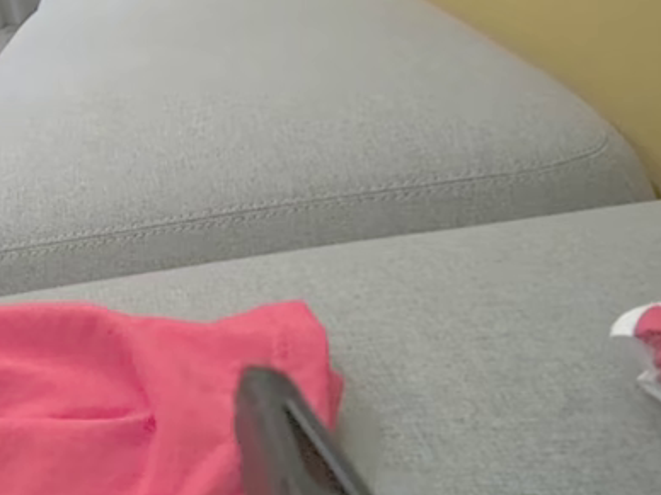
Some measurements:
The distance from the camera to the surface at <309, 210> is 56.6 centimeters.
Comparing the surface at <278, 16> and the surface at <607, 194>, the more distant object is the surface at <278, 16>.
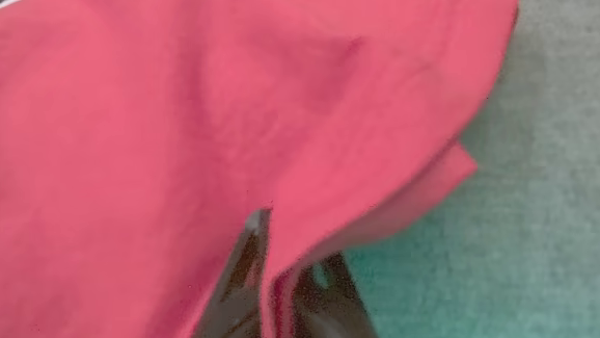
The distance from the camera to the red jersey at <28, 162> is 12.3 centimeters.
